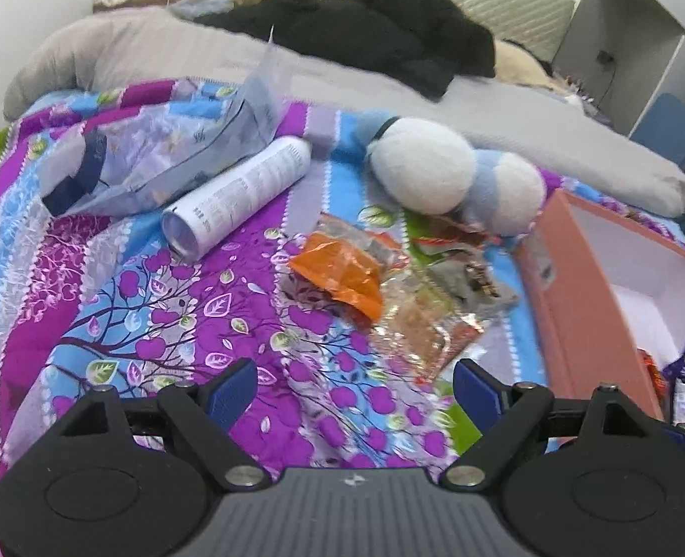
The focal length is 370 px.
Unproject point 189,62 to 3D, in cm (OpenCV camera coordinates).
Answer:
(-25.0, -34.6, 49.4)

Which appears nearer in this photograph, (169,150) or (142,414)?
(142,414)

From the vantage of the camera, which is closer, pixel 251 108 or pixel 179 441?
pixel 179 441

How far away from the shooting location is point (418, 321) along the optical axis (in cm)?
35.6

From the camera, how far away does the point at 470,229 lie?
0.419 metres

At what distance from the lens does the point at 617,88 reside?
4.952ft

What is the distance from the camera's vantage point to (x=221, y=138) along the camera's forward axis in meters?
0.318

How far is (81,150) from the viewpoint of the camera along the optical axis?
0.292 m

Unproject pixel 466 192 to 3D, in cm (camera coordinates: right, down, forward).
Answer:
(14.9, -10.4, 43.0)

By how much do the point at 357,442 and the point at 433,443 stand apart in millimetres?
64

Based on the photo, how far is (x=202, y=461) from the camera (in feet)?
0.208

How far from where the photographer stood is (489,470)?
0.061 metres

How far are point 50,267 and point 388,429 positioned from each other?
1.099ft

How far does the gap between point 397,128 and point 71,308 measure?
404mm

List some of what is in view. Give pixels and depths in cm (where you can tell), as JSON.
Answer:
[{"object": "orange packet", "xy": [342, 270], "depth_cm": 34.2}, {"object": "clear plastic bag", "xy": [157, 158]}, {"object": "white spray can", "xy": [236, 195], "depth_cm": 35.4}]

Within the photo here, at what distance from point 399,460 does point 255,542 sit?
238 mm

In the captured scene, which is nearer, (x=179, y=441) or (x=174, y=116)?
(x=179, y=441)

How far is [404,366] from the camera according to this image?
0.324 m
